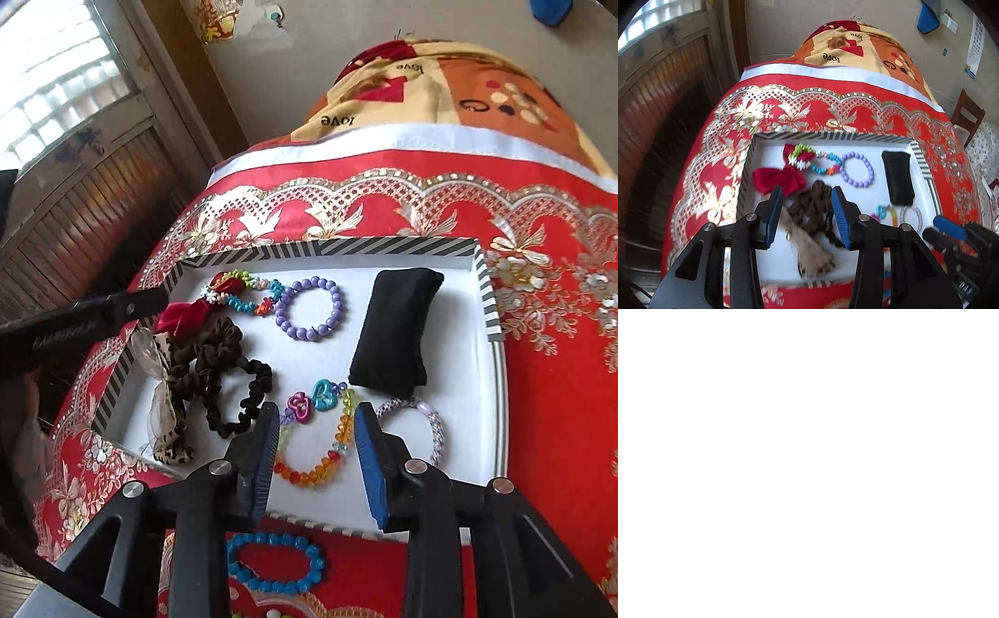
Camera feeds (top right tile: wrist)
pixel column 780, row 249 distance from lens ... 169 mm.
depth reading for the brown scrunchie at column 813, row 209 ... 187 mm.
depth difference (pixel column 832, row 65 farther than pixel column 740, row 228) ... 285 mm.
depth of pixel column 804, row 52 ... 397 mm.
